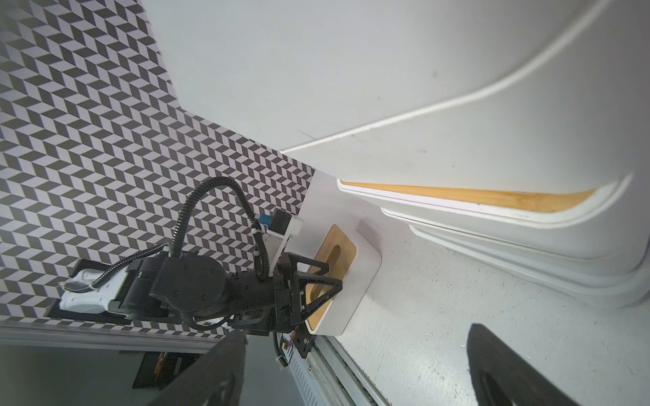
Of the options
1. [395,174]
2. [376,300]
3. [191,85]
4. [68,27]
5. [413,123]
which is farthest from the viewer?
[68,27]

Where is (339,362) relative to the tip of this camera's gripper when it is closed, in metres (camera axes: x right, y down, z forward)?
(-0.002, 0.196, 0.298)

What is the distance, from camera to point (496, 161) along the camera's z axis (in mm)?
69

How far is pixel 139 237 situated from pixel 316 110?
75.4 centimetres

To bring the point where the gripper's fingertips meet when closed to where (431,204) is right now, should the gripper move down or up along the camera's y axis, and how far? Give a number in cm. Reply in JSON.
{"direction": "up", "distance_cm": 5.3}

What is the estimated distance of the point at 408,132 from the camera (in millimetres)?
70

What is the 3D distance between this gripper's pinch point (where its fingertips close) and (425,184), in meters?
0.079

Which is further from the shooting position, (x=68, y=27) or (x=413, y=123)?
(x=68, y=27)

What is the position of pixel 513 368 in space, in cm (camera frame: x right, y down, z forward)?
(5.2, 4.4, 6.7)

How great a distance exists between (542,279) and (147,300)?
40.6 cm

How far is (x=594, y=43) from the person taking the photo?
35 mm

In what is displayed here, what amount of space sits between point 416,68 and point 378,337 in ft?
1.221

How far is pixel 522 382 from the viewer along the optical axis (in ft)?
0.208

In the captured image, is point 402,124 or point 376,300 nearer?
point 402,124

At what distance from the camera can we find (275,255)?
0.345 m

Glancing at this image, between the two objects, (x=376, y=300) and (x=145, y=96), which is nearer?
(x=376, y=300)

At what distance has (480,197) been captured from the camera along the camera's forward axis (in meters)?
0.101

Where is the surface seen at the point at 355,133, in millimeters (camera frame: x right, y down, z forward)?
(7, -26, 83)

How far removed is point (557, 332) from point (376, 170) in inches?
9.27

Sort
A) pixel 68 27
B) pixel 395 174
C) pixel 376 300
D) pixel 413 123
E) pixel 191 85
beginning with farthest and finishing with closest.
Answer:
pixel 68 27, pixel 376 300, pixel 395 174, pixel 191 85, pixel 413 123

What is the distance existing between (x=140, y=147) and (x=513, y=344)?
2.714 ft

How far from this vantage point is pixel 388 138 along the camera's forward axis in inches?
3.09

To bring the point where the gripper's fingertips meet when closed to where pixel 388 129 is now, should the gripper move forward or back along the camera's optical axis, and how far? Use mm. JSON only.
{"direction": "back", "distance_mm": 23}

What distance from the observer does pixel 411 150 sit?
0.270 feet

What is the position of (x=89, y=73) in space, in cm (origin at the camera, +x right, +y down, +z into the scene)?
(-57.8, -29.7, 53.1)

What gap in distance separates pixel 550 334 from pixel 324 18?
0.971 feet

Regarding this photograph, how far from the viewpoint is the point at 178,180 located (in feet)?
2.099
